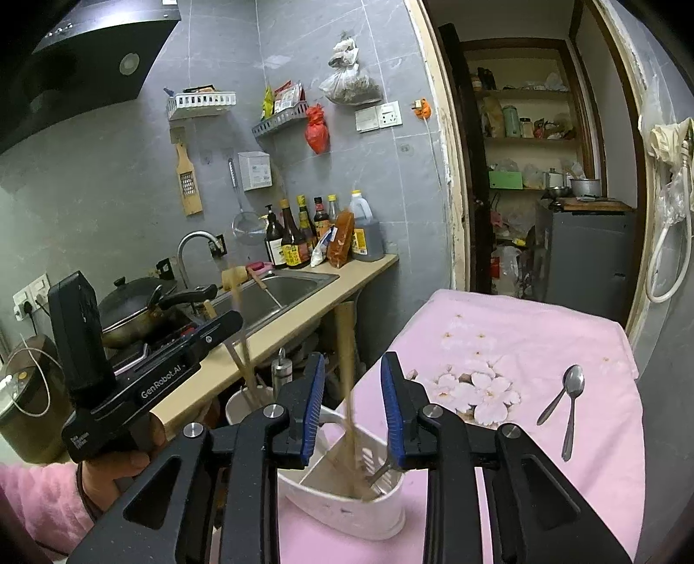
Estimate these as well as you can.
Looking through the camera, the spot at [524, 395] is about 12.2in away.
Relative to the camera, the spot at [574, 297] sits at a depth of 34.6in.
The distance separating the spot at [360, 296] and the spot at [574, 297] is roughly 39.2in.
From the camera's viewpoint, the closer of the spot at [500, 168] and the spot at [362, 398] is the spot at [362, 398].
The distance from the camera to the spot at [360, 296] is 45.3in.
